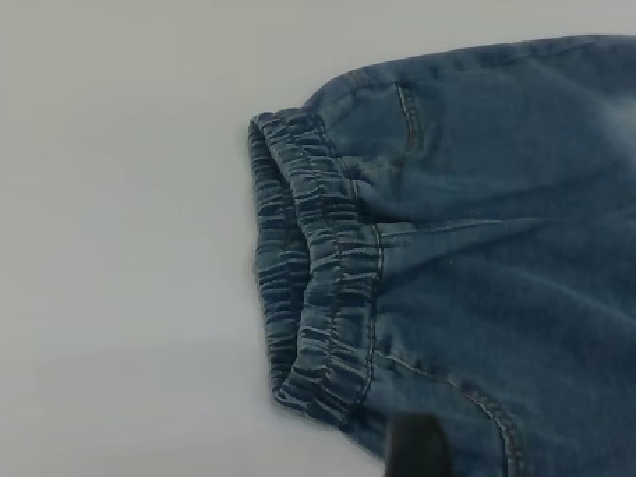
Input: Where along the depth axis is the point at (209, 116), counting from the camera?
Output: 62.7 cm
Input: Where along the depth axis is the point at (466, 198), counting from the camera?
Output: 55.9 cm
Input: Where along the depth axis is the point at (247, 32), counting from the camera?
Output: 69.7 cm
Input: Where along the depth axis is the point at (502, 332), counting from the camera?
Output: 49.6 cm
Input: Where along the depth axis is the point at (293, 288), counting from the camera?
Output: 50.5 cm
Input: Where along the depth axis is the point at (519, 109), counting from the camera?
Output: 62.3 cm
